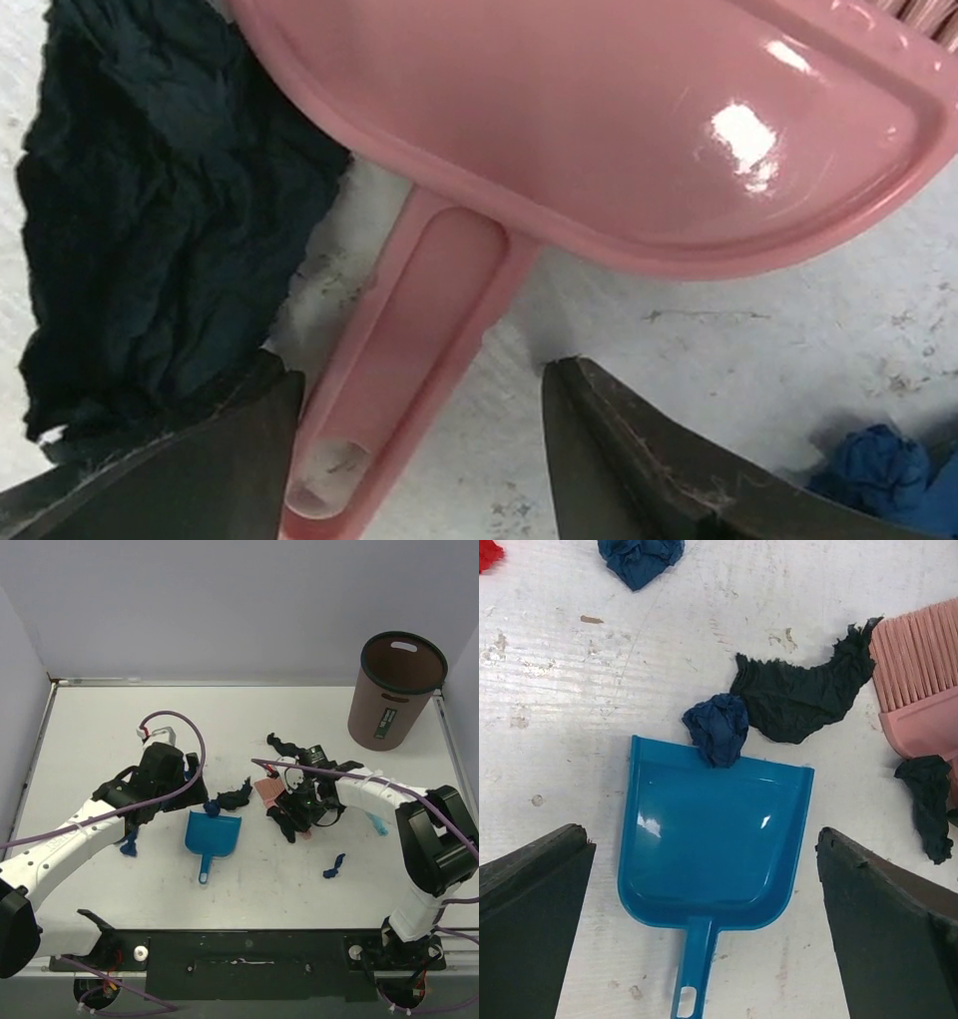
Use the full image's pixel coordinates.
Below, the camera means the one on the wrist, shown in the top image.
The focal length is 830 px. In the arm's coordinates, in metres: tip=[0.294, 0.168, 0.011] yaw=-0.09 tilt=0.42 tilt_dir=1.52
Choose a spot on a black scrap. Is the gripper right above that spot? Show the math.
Black scrap: pixel (147, 249)
Going straight down, the gripper lands at: (415, 367)
Offset right in the picture ≈ -0.040 m
Offset up in the picture ≈ 0.030 m
Picture right, in the arm's axes = (cos(yaw), sin(yaw)) = (cos(-0.09), sin(-0.09)) = (0.996, -0.090)
Picture up, in the arm's axes = (-sin(yaw), cos(yaw)) = (0.090, 0.996)
Move = offset right · picture right + offset up · picture up = -0.040 · (0.996, -0.090) + 0.030 · (0.090, 0.996) = (-0.037, 0.033) m
Target = tip + move = (0.294, 0.168) + (-0.037, 0.033) = (0.257, 0.201) m
Distance to move = √((-0.037)² + 0.033²) = 0.050 m
Lined up (within 0.02 m)? 0.050 ≥ 0.02, so no
